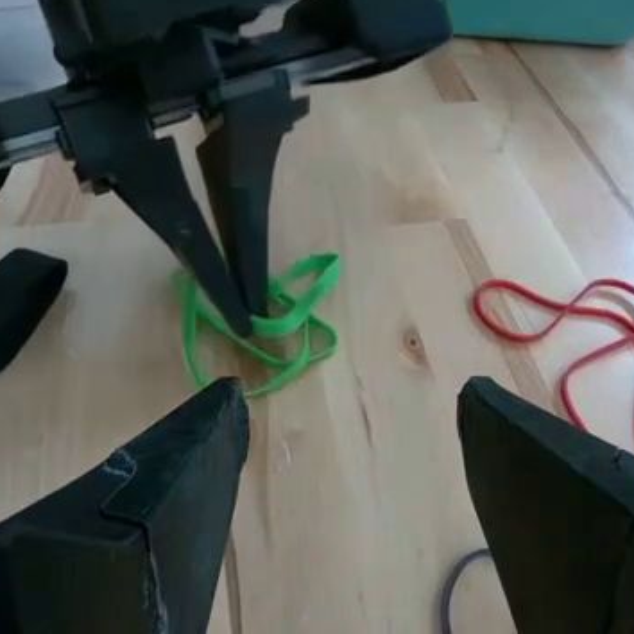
my fingertips and the teal basket at (599, 17): how far apart, in inches?
Answer: 14.9 inches
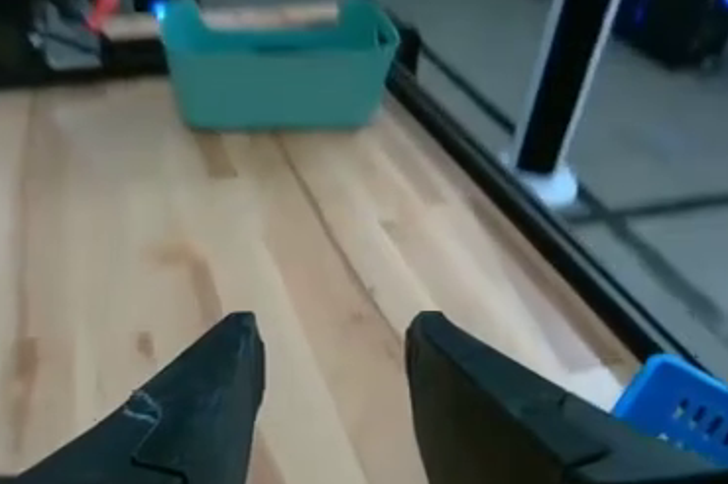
my fingertips and the teal basket at (260, 79): how far apart, in inches?
Answer: 17.6 inches
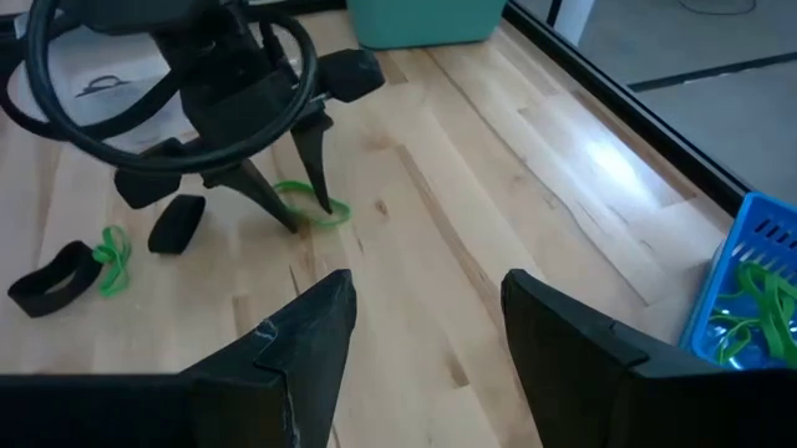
my fingertips and the blue basket at (762, 238): how far apart, in inches?
Answer: 12.1 inches
